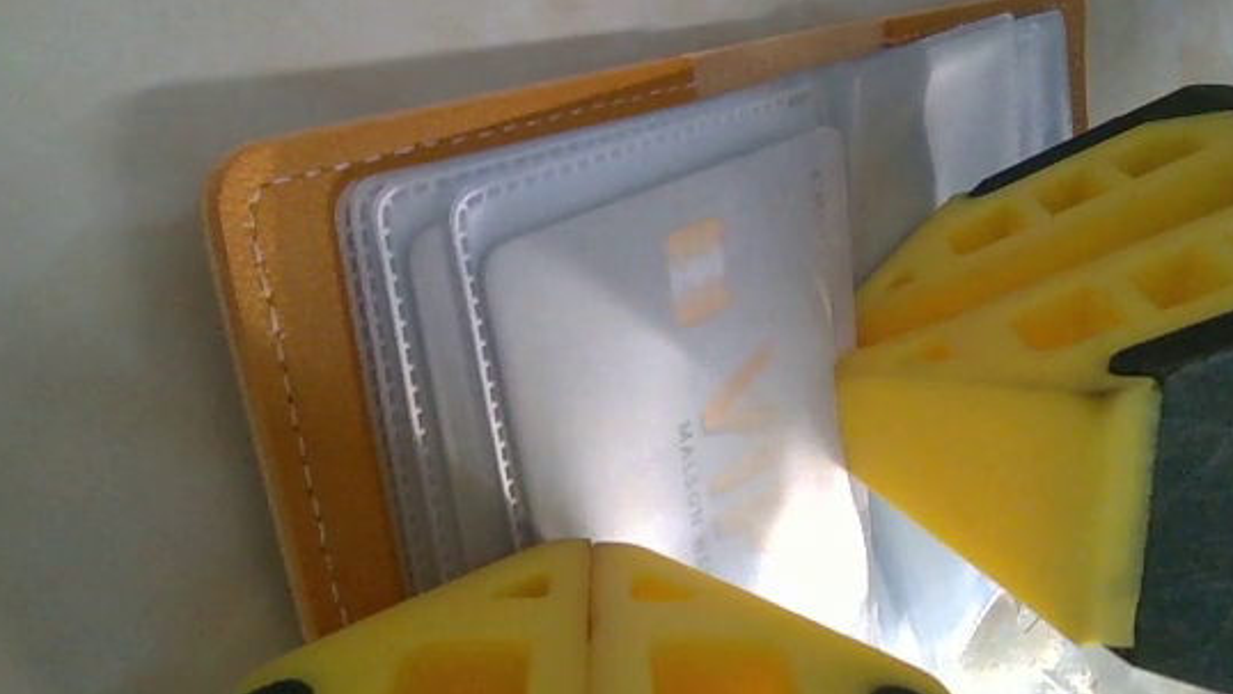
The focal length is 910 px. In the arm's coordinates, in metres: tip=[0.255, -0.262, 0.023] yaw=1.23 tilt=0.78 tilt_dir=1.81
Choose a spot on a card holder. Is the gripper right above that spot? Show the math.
Card holder: pixel (271, 195)
Where the gripper would land: (519, 555)
Offset right in the image ≈ -0.031 m
Offset up in the image ≈ 0.041 m
Image right, in the arm's axes = (cos(yaw), sin(yaw)) = (cos(1.23), sin(1.23)) = (0.334, 0.942)
Image up, in the arm's axes = (-sin(yaw), cos(yaw)) = (-0.942, 0.334)
Move = offset right * image right + offset up * image up = -0.031 * (0.334, 0.942) + 0.041 * (-0.942, 0.334) = (-0.049, -0.016) m
New position = tip + move = (0.255, -0.262) + (-0.049, -0.016) = (0.206, -0.278) m
Length of the move = sqrt((-0.049)^2 + (-0.016)^2) = 0.052 m
Lined up (within 0.02 m)? 0.052 >= 0.02, so no
